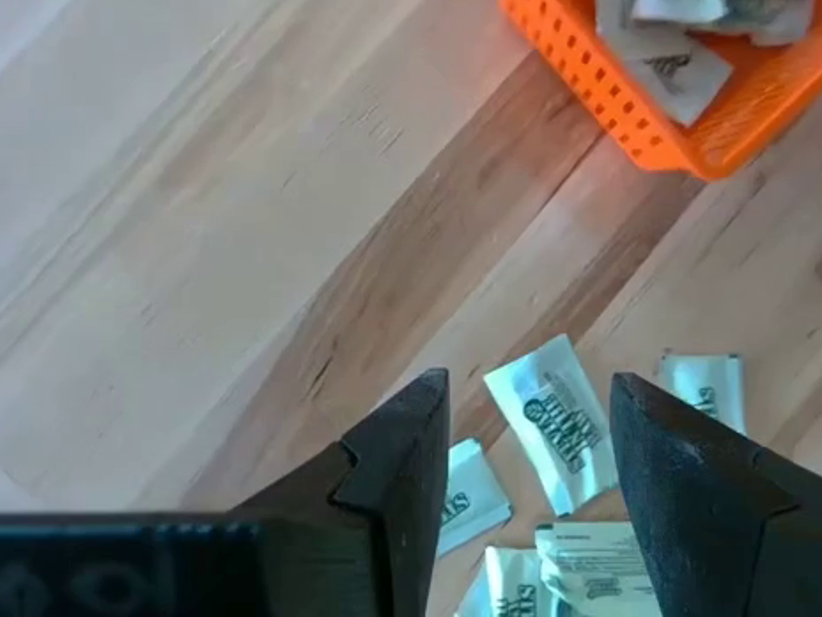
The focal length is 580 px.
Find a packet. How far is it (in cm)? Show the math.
Pixel: (553, 421)
Edges: (522, 354), (597, 495)
Apparent size = √((597 - 522)² + (495 - 354)²) = 160 px
True size ≈ 6.2 cm
Depth = focal length · true size / apparent size = 580 · 6.2 / 160 = 22.5 cm
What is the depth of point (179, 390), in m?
0.207
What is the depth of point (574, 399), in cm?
22.2
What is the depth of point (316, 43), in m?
0.216
